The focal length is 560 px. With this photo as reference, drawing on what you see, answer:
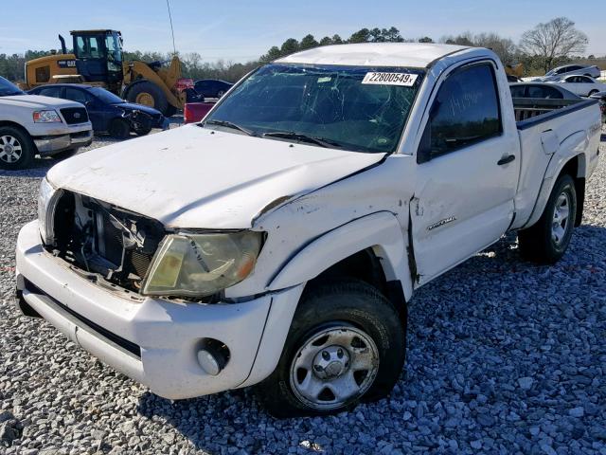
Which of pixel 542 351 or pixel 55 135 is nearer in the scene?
pixel 542 351

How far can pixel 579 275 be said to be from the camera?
4.95 m

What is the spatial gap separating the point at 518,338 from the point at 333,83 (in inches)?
84.9

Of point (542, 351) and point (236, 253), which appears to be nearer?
point (236, 253)

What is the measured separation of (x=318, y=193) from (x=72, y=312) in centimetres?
138

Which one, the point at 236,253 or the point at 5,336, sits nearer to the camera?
the point at 236,253

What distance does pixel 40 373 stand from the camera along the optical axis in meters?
3.38

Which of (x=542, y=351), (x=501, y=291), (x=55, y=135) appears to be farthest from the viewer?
(x=55, y=135)

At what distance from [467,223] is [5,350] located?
124 inches

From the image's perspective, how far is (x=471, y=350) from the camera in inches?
146

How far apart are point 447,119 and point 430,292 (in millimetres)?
1643

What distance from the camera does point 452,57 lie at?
369 cm

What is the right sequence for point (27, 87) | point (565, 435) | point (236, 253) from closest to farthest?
point (236, 253), point (565, 435), point (27, 87)

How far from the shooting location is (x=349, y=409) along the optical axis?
2.98 metres

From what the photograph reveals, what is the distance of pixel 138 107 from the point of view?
1462cm

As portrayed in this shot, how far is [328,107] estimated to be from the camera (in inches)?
142

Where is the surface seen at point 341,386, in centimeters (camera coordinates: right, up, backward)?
(20, -83, -293)

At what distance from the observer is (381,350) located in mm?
2971

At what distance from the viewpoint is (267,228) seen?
95.2 inches

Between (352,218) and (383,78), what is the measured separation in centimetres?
124

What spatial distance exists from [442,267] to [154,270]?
1.91 metres

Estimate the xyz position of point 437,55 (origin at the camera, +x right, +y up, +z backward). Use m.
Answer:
(0.89, 1.14, -3.69)

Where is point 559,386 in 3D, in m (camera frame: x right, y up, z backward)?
(1.51, -0.93, -3.28)
